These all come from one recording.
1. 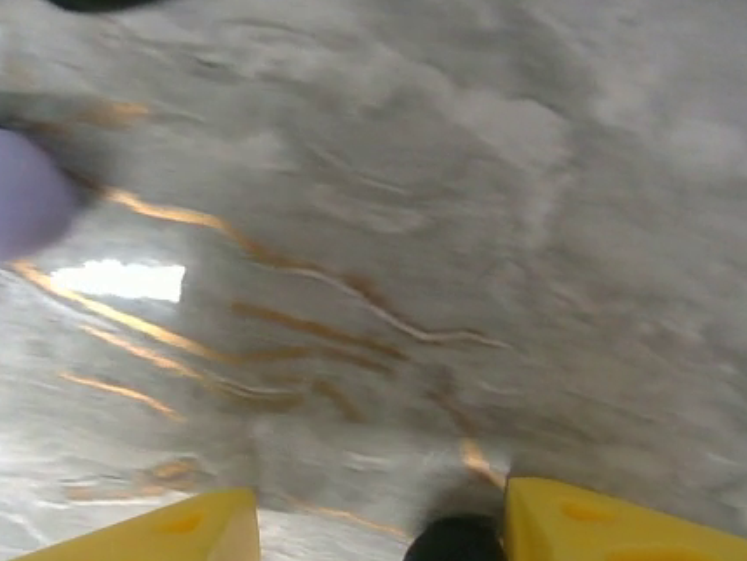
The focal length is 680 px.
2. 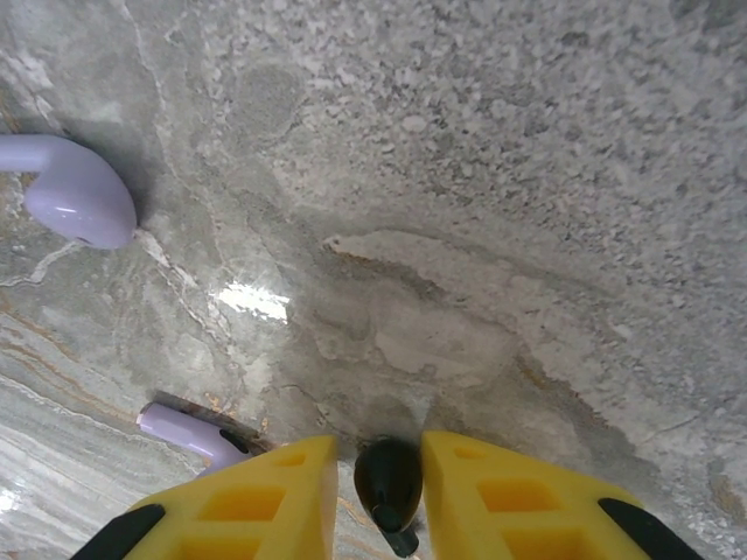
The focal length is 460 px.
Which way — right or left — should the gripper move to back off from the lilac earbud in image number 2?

right

